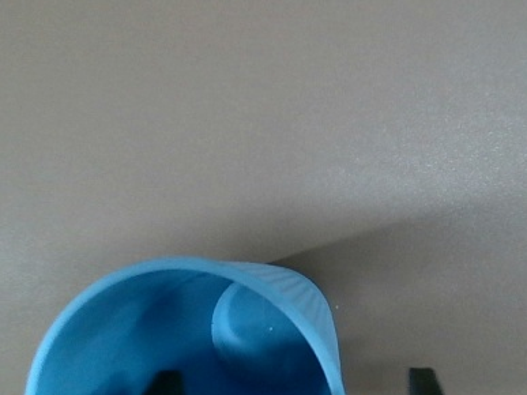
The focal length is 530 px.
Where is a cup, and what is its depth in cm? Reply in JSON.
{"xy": [247, 331], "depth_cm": 23.6}
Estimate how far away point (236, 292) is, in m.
0.237
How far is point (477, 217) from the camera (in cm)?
22.9
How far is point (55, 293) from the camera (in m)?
0.249
